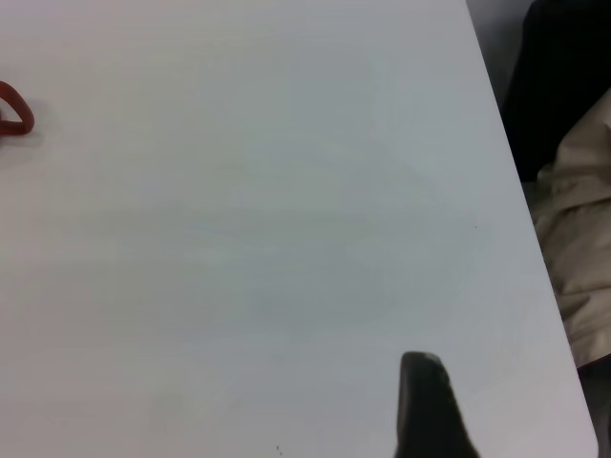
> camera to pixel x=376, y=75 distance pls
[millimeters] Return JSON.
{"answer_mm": 609}
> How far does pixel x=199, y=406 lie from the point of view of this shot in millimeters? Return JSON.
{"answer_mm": 424}
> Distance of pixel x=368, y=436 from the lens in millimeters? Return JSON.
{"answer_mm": 424}
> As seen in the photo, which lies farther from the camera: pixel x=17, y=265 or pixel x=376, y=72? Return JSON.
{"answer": "pixel x=376, y=72"}
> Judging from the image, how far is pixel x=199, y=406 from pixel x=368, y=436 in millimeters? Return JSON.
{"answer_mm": 125}
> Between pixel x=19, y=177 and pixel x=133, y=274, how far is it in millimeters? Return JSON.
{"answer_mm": 141}
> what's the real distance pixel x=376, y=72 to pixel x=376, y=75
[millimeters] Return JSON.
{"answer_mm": 4}
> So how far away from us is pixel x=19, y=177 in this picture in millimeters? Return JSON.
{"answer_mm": 510}
